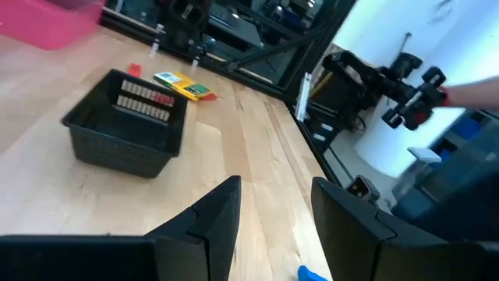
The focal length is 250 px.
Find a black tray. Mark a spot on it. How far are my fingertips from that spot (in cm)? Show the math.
Where the fingertips would meet: at (275, 187), depth: about 11.0 cm
Black tray: at (125, 124), depth: about 36.0 cm
Ahead = object depth - fingertip depth = 36.0 - 11.0 = 25.0 cm
Right of the fingertips: about -19.2 cm
Down from the fingertips: about -4.6 cm
Distance = sqrt(ahead^2 + right^2 + down^2) = sqrt(25.0^2 + (-19.2)^2 + (-4.6)^2) = 31.9 cm
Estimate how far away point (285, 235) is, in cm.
33.7
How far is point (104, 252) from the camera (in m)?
0.035
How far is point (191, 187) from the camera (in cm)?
32.5
